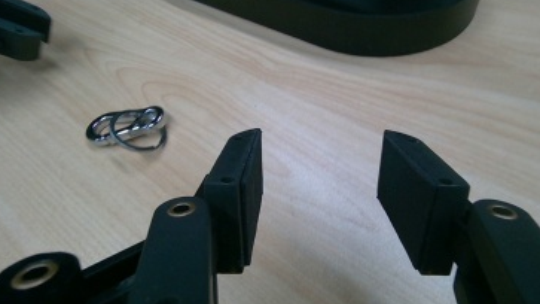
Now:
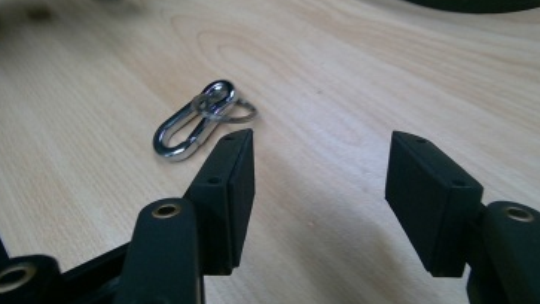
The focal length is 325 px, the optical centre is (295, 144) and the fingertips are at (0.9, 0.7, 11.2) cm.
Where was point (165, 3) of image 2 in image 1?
[113, 56]
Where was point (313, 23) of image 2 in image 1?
[246, 70]
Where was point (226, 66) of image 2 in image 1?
[169, 112]
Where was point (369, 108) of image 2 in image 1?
[295, 142]
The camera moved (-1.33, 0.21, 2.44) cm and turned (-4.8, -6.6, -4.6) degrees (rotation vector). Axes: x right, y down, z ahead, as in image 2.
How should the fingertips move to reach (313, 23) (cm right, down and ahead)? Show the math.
In image 1: (246, 70)
Lens distortion: small
Corrected for the turn = (246, 70) rotated by (4.8, 6.6, 4.6) degrees = (290, 39)
Disparity in x = 290 - 313 = -23 px
Pixels from centre = 290 - 295 = -5 px
Depth = (focal length * move right - pixels from centre * move ahead) / disparity = (325 * (-1.33) - (-5) * 2.44) / (-23) = (-432.25 - (-12.2)) / (-23) = -420.05 / (-23) = 18.3 cm
Right of the camera = (x - centre x) * depth / focal length = (313 - 295) * 18.3 / 325 = 1.0 cm
Down from the camera = (y - centre y) * depth / focal length = (23 - 144) * 18.3 / 325 = -6.8 cm
Offset = (right, down, depth) - fingertips = (1.0, -6.8, 18.3) - (0.9, 0.7, 11.2) = (0.1, -7.5, 7.1) cm
Is that point where the fingertips would close? no
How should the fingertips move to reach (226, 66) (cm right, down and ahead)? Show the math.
In image 1: (169, 112)
Lens distortion: small
Corrected for the turn = (169, 112) rotated by (4.8, 6.6, 4.6) degrees = (213, 78)
Disparity in x = 213 - 226 = -13 px
Pixels from centre = 213 - 295 = -82 px
Depth = (focal length * move right - pixels from centre * move ahead) / disparity = (325 * (-1.33) - (-82) * 2.44) / (-13) = (-432.25 - (-200.08)) / (-13) = -232.17 / (-13) = 17.9 cm
Right of the camera = (x - centre x) * depth / focal length = (226 - 295) * 17.9 / 325 = -3.8 cm
Down from the camera = (y - centre y) * depth / focal length = (66 - 144) * 17.9 / 325 = -4.3 cm
Offset = (right, down, depth) - fingertips = (-3.8, -4.3, 17.9) - (0.9, 0.7, 11.2) = (-4.7, -5.0, 6.7) cm
Is that point where the fingertips would close? no
